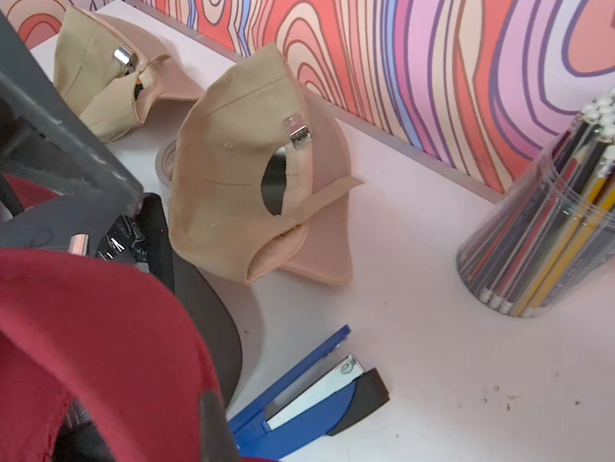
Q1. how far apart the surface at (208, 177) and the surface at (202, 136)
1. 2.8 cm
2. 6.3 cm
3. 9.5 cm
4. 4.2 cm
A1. 4

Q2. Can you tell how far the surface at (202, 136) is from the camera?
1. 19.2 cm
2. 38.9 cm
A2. 2

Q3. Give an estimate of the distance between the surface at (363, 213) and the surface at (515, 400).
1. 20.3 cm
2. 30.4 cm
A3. 1

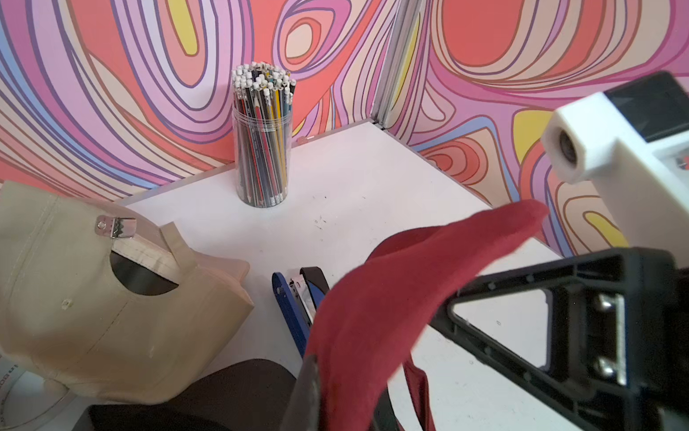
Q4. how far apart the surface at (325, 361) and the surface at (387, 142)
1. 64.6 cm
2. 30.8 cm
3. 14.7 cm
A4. 1

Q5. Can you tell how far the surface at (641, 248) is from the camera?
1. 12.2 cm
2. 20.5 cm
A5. 1

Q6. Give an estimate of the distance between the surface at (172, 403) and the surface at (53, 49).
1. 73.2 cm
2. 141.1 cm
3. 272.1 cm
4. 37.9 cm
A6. 4

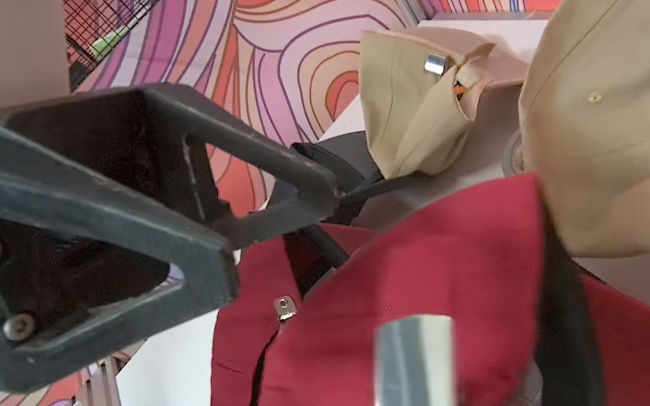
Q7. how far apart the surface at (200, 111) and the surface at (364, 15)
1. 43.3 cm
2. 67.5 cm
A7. 2

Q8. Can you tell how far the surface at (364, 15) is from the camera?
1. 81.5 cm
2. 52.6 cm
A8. 1

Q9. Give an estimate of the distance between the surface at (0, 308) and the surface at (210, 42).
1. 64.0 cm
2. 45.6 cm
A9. 1

